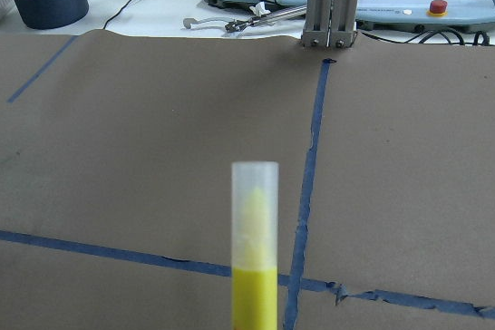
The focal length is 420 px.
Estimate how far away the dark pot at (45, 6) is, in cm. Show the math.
Real size ≈ 15.5 cm
Edge pixels: (17, 7), (88, 7)
Size in pixels = 88 - 17 = 71 px
Depth = focal length * real size / size in pixels = 420 * 15.5 / 71 = 91.7 cm
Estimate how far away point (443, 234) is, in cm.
34.4
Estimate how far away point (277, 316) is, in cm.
30.7
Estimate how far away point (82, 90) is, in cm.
55.8
